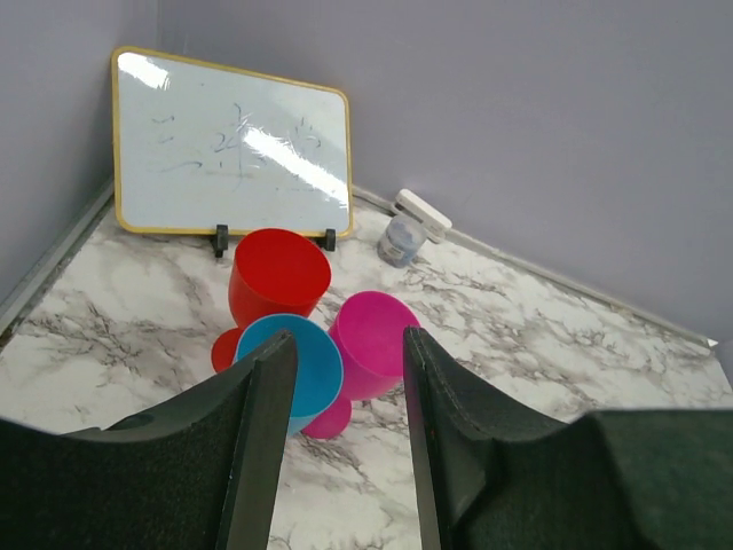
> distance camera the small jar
64.9 centimetres
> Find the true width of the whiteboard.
20.7 centimetres
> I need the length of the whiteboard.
29.3 centimetres
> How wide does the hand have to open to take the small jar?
5.5 centimetres
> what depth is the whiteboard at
56.6 centimetres
